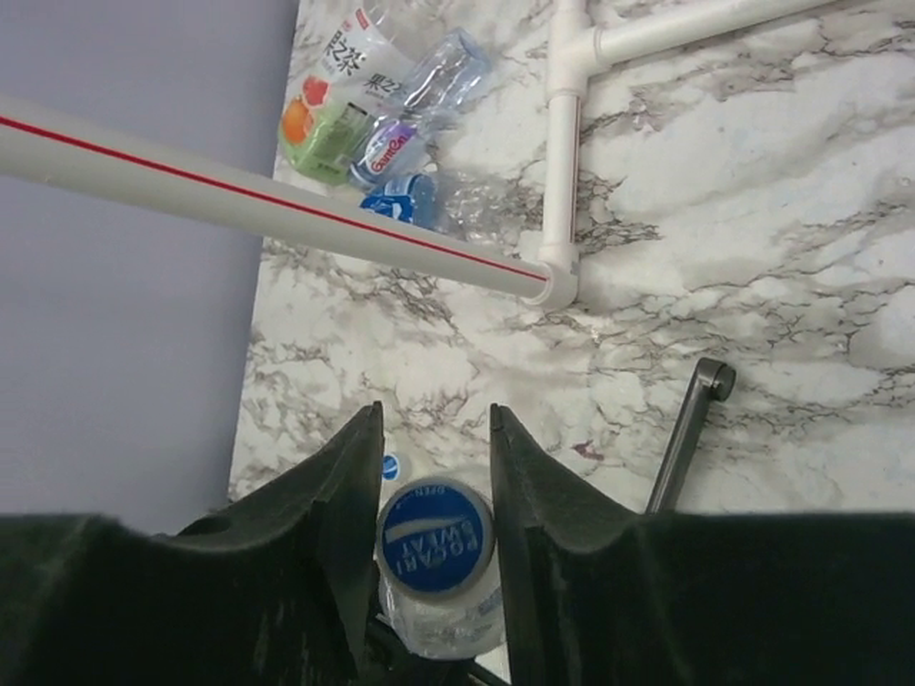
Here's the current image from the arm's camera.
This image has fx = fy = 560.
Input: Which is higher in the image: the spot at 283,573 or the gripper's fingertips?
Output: the gripper's fingertips
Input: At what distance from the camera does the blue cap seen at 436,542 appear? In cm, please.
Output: 12.9cm
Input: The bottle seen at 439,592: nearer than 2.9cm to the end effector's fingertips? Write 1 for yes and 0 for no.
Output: 0
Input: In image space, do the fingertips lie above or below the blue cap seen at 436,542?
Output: above
